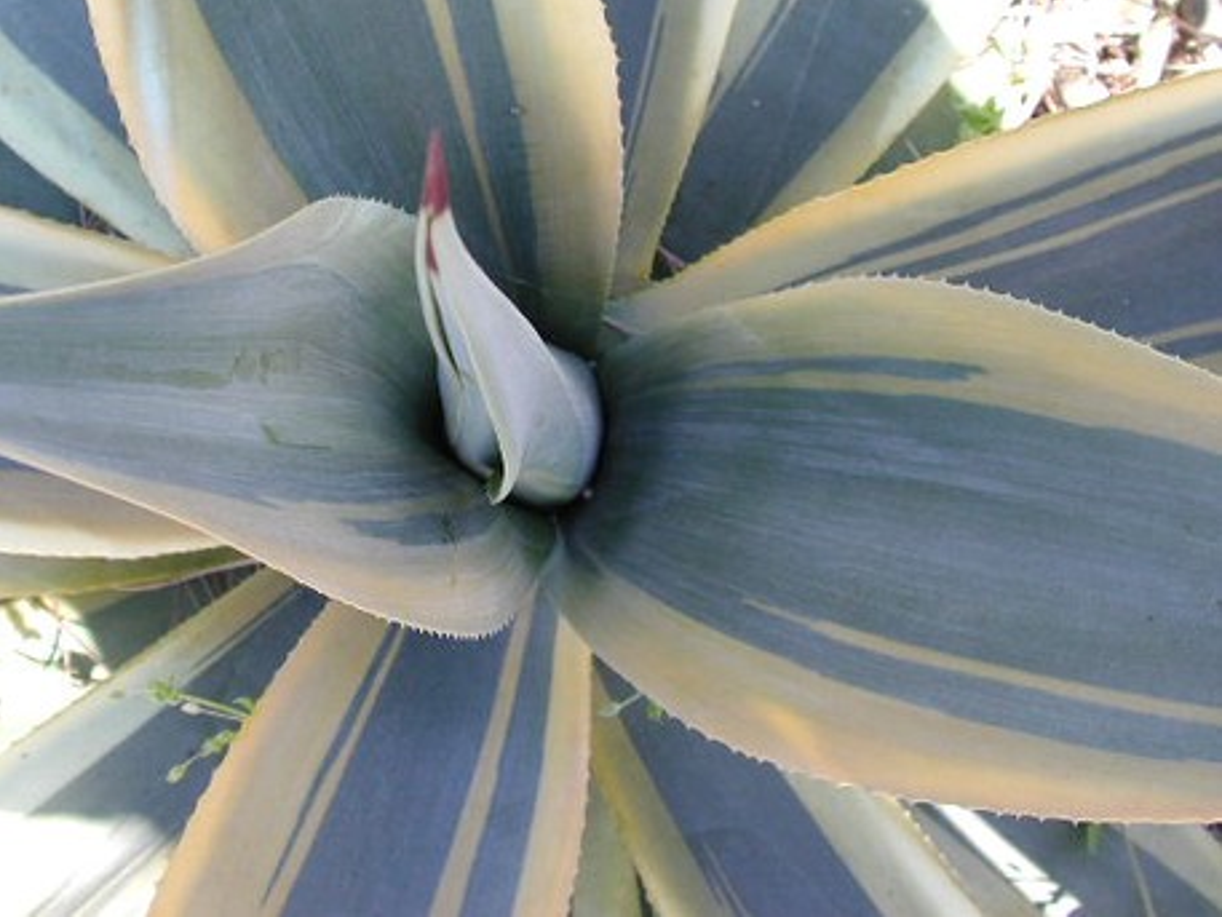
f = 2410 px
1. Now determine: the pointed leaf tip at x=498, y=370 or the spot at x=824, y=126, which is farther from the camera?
the spot at x=824, y=126
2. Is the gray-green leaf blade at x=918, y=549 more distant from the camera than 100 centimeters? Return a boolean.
false
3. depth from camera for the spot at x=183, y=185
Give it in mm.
852 millimeters
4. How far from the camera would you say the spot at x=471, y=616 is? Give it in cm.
81.4 centimeters
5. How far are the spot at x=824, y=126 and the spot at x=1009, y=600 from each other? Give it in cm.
30.0 centimeters
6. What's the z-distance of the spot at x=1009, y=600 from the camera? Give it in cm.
77.5 centimeters
